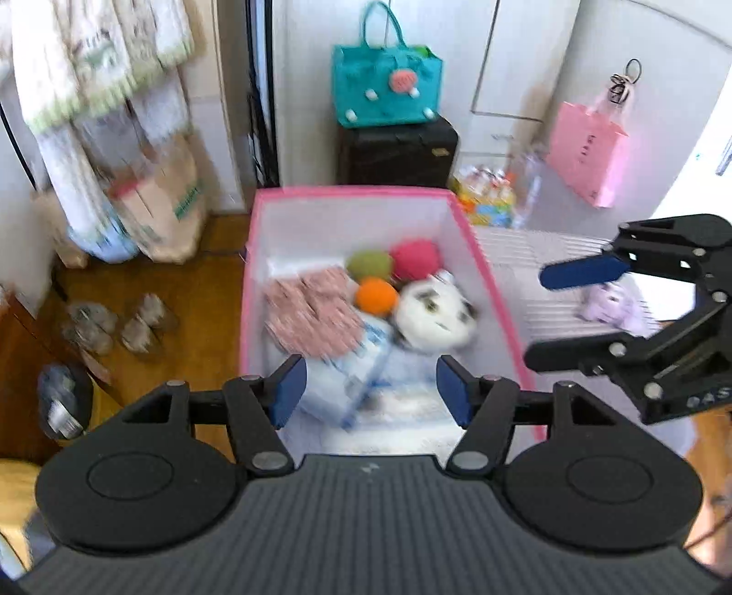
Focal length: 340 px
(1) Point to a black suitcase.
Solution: (398, 151)
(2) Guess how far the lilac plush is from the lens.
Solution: 37.8 centimetres.
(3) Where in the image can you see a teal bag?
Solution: (387, 89)
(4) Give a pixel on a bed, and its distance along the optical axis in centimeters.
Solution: Not visible.
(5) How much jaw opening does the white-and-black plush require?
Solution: 6.9 centimetres.
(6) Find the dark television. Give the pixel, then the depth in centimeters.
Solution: Not in view.
